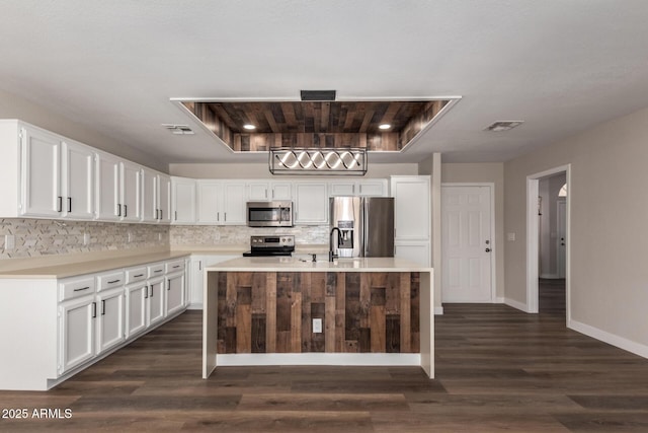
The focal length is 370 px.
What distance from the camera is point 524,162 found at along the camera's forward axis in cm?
560

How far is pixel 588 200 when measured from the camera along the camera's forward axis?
4.34 metres

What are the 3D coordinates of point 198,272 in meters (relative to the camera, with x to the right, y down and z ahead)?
(-1.88, 0.84, 5.58)

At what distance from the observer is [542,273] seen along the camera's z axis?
8.95 m

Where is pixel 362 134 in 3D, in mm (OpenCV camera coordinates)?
(531, -1117, 5059)

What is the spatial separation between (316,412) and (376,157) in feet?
12.7

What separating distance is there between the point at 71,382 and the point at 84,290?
28.3 inches

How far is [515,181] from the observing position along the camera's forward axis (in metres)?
5.85

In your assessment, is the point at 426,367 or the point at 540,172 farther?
the point at 540,172

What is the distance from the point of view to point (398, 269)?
10.4ft

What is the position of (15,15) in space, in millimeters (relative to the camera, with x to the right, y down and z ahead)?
(-1609, -1046, 1938)

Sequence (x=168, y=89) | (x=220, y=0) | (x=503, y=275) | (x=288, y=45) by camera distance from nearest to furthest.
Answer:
(x=220, y=0) < (x=288, y=45) < (x=168, y=89) < (x=503, y=275)

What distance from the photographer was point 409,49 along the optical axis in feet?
7.60

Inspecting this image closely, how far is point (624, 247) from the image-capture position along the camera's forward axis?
3.81 meters

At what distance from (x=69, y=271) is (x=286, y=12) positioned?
261 centimetres

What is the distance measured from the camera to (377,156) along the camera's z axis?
5.51 meters

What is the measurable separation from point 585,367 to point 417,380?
1582mm

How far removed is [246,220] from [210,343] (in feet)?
9.74

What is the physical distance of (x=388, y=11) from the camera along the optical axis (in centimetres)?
192

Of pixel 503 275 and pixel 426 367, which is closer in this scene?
pixel 426 367

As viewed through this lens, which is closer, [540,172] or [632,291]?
[632,291]

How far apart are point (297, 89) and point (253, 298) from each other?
1866mm

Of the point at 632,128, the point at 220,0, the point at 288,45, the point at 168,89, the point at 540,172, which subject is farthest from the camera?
the point at 540,172
